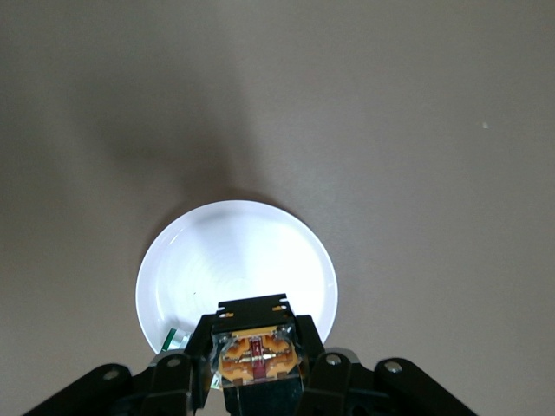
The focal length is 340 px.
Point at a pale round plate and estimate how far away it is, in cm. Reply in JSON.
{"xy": [230, 250], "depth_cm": 31.5}
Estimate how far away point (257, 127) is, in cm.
30.4
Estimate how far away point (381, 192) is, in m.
0.321
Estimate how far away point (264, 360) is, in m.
0.134
